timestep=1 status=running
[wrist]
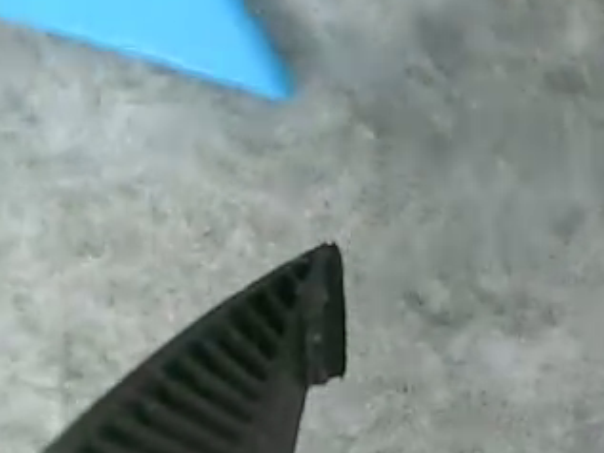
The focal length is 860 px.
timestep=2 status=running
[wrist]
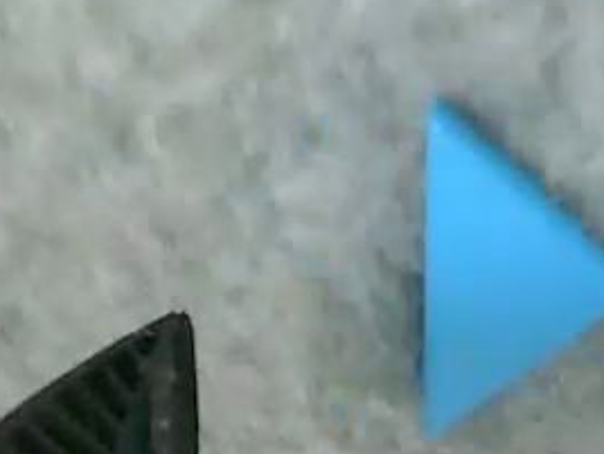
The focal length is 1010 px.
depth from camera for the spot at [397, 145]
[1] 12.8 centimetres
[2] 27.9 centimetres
1
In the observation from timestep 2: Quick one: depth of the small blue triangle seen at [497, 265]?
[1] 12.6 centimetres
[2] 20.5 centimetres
1
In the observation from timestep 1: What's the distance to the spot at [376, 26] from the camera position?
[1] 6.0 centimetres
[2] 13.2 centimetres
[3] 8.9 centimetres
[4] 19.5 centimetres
2
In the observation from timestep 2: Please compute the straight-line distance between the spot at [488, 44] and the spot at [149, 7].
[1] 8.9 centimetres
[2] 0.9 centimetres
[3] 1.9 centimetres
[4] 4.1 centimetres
4
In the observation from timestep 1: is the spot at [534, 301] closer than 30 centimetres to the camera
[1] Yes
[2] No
1
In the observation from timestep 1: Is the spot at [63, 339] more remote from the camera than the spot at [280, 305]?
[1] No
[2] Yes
2
